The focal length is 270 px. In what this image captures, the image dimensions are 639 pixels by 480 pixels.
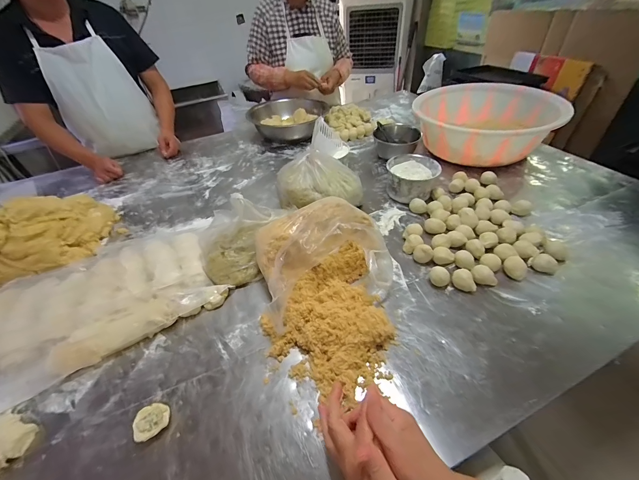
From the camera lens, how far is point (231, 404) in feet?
1.531

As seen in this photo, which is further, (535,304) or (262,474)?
(535,304)

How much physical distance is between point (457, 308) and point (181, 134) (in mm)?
2181

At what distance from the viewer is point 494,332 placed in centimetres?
51.5

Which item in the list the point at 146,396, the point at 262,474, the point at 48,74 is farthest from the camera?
the point at 48,74

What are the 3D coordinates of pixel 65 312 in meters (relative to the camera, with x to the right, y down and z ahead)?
(-0.527, 0.151, 0.566)

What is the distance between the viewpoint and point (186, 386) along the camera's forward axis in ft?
1.622

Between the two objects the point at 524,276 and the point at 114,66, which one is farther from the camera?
the point at 114,66

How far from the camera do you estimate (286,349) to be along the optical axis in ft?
1.707

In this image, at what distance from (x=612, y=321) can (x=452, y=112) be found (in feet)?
3.178

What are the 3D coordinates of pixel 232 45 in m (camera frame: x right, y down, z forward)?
(-0.745, -1.672, 2.350)

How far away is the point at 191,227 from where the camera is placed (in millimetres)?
813

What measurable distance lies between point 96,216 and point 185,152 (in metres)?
0.504

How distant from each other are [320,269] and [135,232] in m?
0.608

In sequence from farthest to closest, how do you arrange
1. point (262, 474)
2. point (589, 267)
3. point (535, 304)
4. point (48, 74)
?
point (48, 74) → point (589, 267) → point (535, 304) → point (262, 474)

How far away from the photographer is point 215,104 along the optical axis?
2115mm

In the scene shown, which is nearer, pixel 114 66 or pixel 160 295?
pixel 160 295

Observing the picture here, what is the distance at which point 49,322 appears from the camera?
553mm

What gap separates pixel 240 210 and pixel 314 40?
3.655 ft

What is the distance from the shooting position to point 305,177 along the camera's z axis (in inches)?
28.71

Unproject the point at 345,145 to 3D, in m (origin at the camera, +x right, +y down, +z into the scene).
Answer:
(0.089, -0.324, 0.939)

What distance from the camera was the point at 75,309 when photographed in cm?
57.1

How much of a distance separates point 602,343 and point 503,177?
55.6 centimetres
